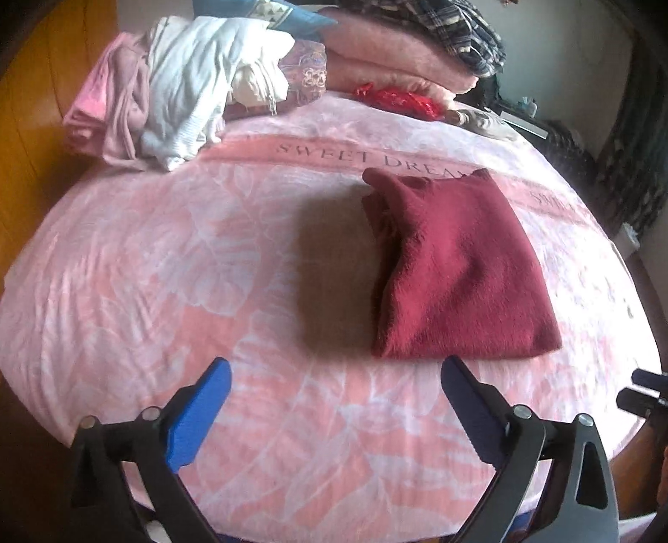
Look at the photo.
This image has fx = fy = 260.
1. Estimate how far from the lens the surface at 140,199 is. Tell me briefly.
That's 15.7 inches.
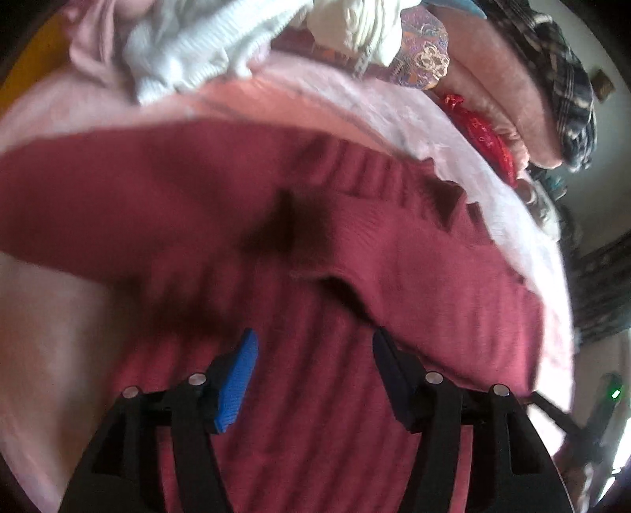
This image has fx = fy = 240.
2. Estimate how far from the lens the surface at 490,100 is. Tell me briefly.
That's 16.3 inches.
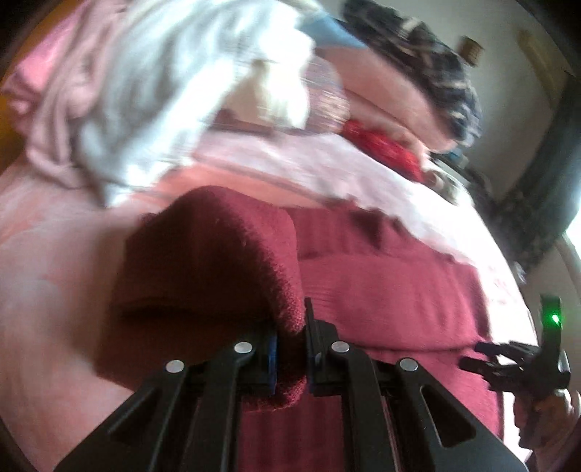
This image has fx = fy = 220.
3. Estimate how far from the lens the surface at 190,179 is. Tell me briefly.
That's 11.3 inches.
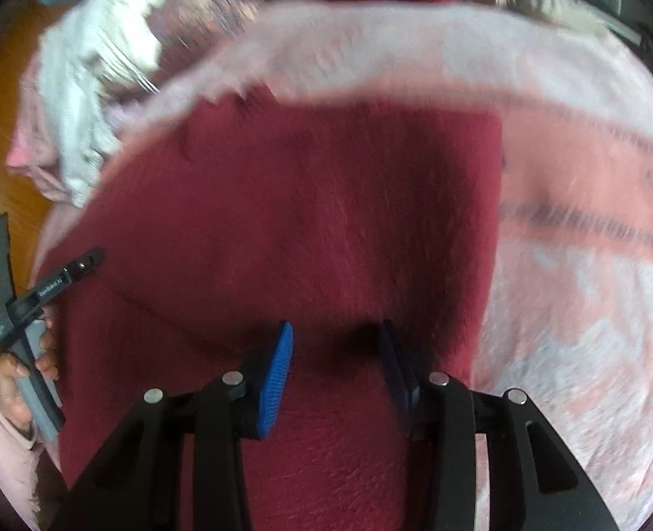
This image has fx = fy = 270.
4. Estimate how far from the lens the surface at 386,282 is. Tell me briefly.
That's 5.1 inches.
